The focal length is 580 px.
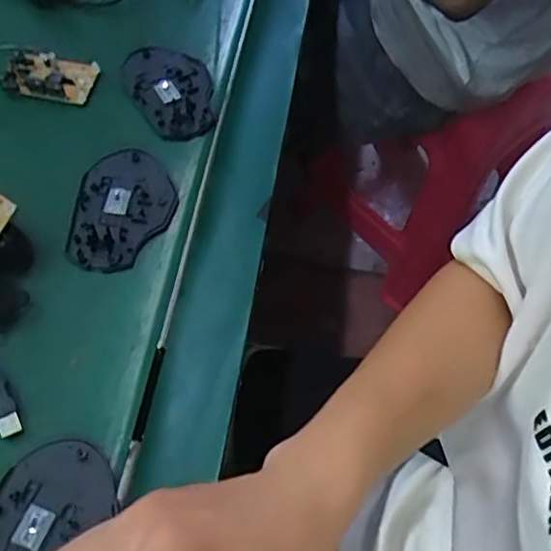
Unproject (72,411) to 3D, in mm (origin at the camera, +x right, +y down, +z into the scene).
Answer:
(-128, 86, 368)

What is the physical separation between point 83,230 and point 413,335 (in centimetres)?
24.9

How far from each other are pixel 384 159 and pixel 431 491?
41.65 inches

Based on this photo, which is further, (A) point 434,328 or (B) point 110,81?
(B) point 110,81

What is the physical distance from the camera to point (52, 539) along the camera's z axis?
32.9 cm

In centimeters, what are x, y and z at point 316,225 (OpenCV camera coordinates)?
(8.5, -10.3, 120.0)

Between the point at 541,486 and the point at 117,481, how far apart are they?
0.790ft

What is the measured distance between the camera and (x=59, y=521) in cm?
33.3

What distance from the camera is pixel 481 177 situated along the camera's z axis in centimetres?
107.1

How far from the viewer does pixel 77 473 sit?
0.348 m

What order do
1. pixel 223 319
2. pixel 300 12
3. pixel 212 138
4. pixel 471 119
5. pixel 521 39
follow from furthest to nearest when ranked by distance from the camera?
pixel 471 119 > pixel 521 39 > pixel 300 12 > pixel 212 138 > pixel 223 319

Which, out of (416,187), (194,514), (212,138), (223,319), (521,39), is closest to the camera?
(194,514)

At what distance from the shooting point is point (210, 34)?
1.833 ft

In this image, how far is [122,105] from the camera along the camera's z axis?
1.608 feet

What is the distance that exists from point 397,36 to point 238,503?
2.327ft

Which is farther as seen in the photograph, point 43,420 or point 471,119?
point 471,119

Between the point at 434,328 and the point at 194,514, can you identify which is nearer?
the point at 194,514

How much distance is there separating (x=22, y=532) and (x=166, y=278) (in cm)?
18.1

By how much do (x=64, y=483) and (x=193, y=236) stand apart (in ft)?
0.622

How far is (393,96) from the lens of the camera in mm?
878

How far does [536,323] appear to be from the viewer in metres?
0.343

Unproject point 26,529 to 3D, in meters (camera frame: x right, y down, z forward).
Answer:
(-0.141, 0.144, 0.330)

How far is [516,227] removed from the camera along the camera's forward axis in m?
0.362
